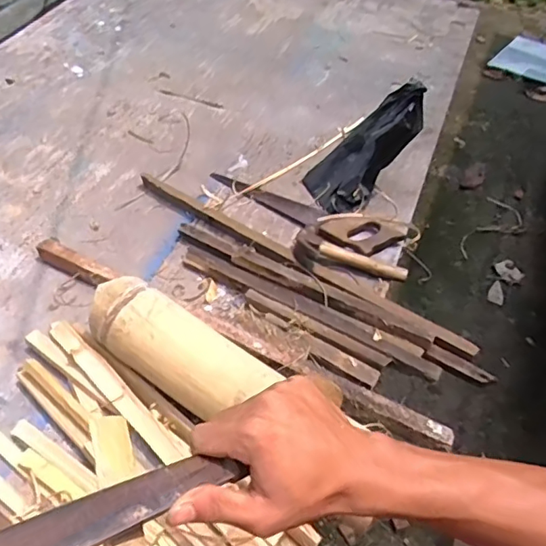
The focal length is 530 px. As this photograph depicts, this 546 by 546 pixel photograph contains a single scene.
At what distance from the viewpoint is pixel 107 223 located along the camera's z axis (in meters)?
1.050

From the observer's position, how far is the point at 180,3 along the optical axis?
1576 millimetres

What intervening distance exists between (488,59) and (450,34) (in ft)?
4.111

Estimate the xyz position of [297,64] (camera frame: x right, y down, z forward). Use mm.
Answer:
(65, -551, 1415)

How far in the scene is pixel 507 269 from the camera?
196.2 centimetres

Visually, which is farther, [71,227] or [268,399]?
[71,227]

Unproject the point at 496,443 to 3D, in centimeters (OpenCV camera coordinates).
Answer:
(66.1, 50.5, 156.9)

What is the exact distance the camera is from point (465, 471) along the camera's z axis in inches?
13.94

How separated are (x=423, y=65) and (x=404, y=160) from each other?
350mm

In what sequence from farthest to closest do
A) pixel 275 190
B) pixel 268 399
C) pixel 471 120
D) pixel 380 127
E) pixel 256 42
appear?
1. pixel 471 120
2. pixel 256 42
3. pixel 275 190
4. pixel 380 127
5. pixel 268 399

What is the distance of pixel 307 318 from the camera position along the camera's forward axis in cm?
88.4

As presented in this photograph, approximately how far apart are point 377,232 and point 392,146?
0.553 feet

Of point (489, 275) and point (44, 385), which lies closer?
point (44, 385)

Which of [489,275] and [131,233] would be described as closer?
[131,233]

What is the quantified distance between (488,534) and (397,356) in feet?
1.637

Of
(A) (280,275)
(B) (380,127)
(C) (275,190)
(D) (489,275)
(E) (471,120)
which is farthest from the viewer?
(E) (471,120)

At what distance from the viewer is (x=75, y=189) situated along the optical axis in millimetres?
1108

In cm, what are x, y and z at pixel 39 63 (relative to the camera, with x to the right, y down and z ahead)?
(-59.6, -53.4, 136.6)

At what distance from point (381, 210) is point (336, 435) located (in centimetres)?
79.0

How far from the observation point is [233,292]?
3.072 feet

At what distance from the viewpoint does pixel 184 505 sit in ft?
1.010

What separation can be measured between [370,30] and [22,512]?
1.451 m

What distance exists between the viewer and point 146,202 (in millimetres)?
1079
